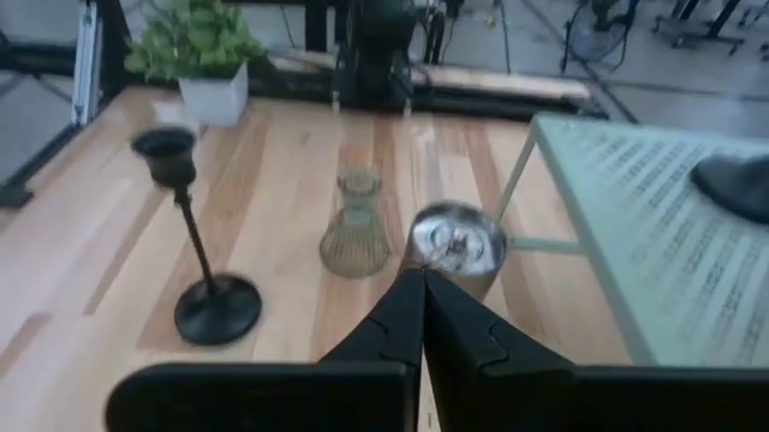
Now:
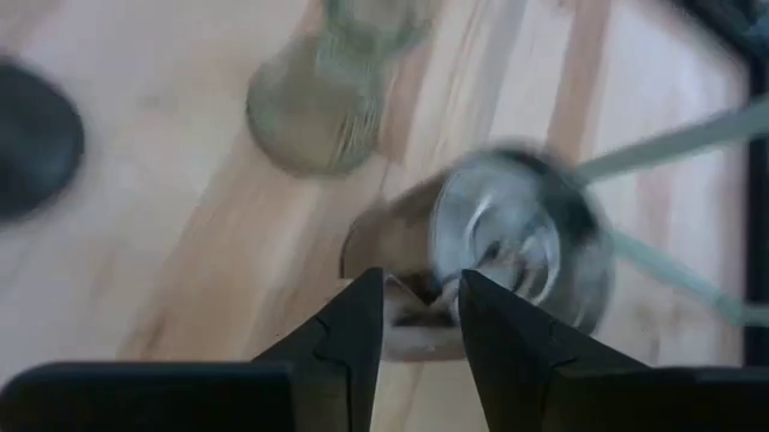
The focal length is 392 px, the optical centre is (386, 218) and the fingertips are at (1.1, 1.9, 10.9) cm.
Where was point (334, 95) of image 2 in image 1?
[358, 232]
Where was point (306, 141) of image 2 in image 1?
[354, 260]
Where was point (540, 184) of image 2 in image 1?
[453, 214]
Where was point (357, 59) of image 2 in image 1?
[362, 209]
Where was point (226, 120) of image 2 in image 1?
[314, 266]
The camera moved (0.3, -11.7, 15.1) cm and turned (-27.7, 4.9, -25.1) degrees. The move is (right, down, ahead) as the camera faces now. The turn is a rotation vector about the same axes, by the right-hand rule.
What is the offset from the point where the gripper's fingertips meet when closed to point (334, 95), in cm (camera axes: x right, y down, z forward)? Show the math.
In image 1: (358, 232)
Lens distortion: small
Without the rotation = (358, 232) rotated by (27.7, -4.9, 25.1) degrees = (361, 12)
Disparity in y = 12 - 95 = -83 px
Pixels from centre = 12 - 218 = -206 px
Depth = (focal length * move down - pixels from centre * move ahead) / disparity = (392 * (-11.7) - (-206) * 15.1) / (-83) = (-4586.4 - (-3110.6)) / (-83) = -1475.8 / (-83) = 17.8 cm
Right of the camera = (x - centre x) * depth / focal length = (334 - 386) * 17.8 / 392 = -2.4 cm
Down from the camera = (y - centre y) * depth / focal length = (95 - 218) * 17.8 / 392 = -5.6 cm
Offset = (right, down, depth) - fingertips = (-2.4, -5.6, 17.8) - (1.1, 1.9, 10.9) = (-3.5, -7.5, 6.9) cm
Between the fingers? no
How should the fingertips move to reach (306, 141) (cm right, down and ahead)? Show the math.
In image 1: (354, 260)
Lens distortion: small
Without the rotation = (354, 260) rotated by (27.7, -4.9, 25.1) degrees = (344, 41)
Disparity in y = 41 - 141 = -100 px
Pixels from centre = 41 - 218 = -177 px
Depth = (focal length * move down - pixels from centre * move ahead) / disparity = (392 * (-11.7) - (-177) * 15.1) / (-100) = (-4586.4 - (-2672.7)) / (-100) = -1913.7 / (-100) = 19.1 cm
Right of the camera = (x - centre x) * depth / focal length = (306 - 386) * 19.1 / 392 = -3.9 cm
Down from the camera = (y - centre y) * depth / focal length = (141 - 218) * 19.1 / 392 = -3.8 cm
Offset = (right, down, depth) - fingertips = (-3.9, -3.8, 19.1) - (1.1, 1.9, 10.9) = (-5.0, -5.7, 8.2) cm
Between the fingers? no
